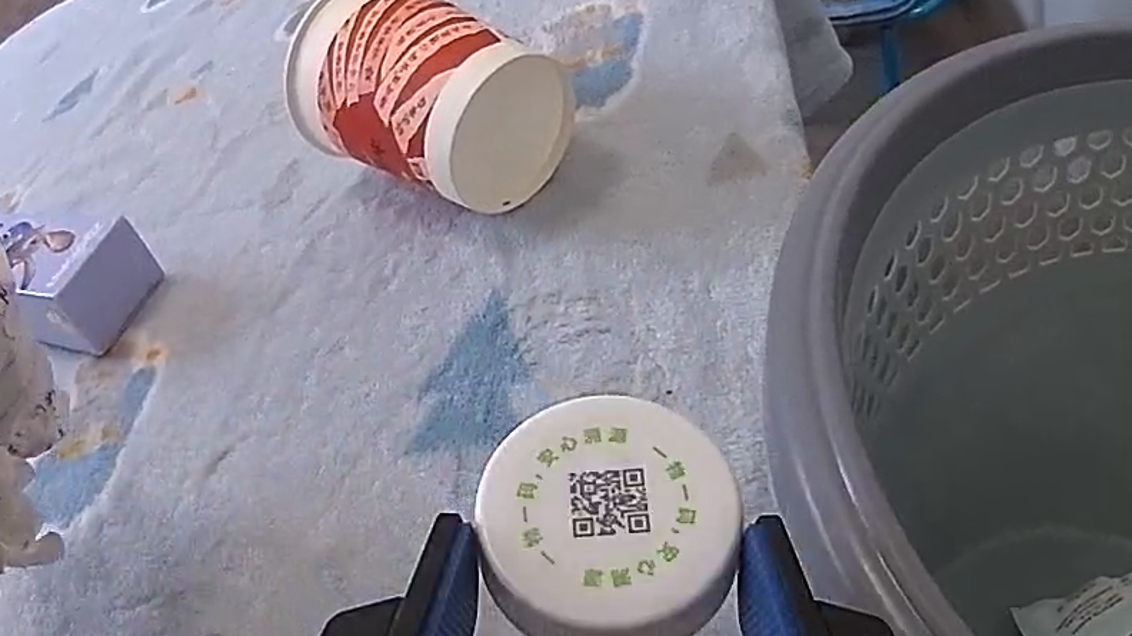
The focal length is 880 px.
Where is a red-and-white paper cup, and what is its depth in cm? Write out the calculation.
Location: (396, 80)
Edge pixels: (395, 176), (462, 10)
Apparent span = sqrt((462 - 395)**2 + (176 - 10)**2) = 179 px
Actual span ~ 5.6 cm
Distance = focal length * actual span / apparent span = 880 * 5.6 / 179 = 27.5 cm
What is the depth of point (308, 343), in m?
0.262
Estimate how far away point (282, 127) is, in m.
0.363
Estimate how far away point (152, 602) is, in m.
0.206
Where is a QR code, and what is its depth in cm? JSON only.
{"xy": [603, 499], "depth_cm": 12.2}
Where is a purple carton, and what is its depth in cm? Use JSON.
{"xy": [87, 273], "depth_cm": 27.6}
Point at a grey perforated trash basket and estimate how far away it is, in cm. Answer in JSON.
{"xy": [1104, 293], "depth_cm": 29.1}
